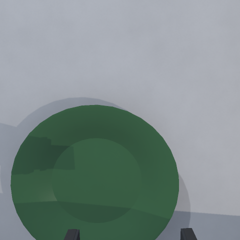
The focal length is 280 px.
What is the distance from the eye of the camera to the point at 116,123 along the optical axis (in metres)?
0.28

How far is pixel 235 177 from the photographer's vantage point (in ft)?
1.01

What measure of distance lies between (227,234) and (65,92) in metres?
0.25

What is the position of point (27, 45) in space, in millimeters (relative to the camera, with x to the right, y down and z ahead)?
(-94, -75, 284)

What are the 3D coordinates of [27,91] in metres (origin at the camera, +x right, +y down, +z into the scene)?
(-0.097, -0.030, 0.292)

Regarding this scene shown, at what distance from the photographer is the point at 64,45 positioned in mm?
284

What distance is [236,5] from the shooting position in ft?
0.91

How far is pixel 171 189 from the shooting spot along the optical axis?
0.29 m

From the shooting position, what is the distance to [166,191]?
0.29 meters

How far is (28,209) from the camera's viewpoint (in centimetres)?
29.9

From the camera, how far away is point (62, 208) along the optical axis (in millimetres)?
312

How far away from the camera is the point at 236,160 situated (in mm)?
306

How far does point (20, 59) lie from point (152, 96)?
142 millimetres

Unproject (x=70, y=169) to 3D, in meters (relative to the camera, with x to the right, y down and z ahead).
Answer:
(-0.054, 0.054, 0.303)
